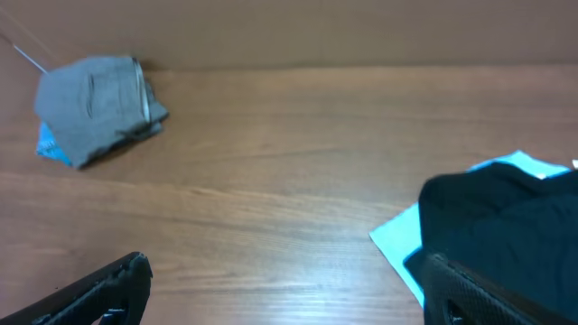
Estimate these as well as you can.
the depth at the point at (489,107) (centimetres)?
Roughly 62.7 cm from the viewpoint.
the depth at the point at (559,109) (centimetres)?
Roughly 59.7 cm from the viewpoint.
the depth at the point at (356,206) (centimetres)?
Roughly 56.1 cm from the viewpoint.
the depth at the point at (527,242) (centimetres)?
Roughly 46.3 cm from the viewpoint.
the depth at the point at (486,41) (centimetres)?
Roughly 65.8 cm from the viewpoint.
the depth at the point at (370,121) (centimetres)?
Roughly 66.0 cm from the viewpoint.
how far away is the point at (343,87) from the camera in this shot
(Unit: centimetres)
Around 72.6 cm.
